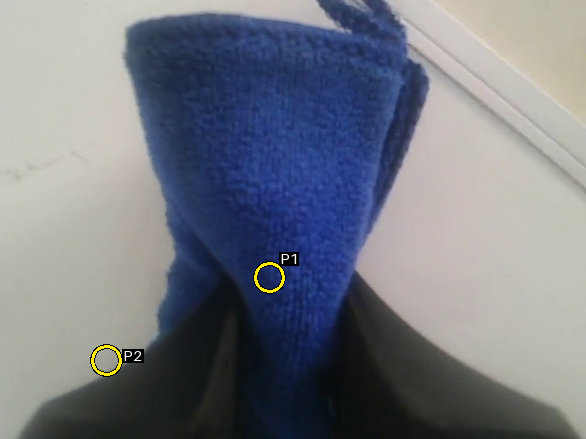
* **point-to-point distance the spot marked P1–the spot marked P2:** 90 millimeters
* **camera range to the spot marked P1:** 93 millimeters
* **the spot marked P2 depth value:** 151 millimeters
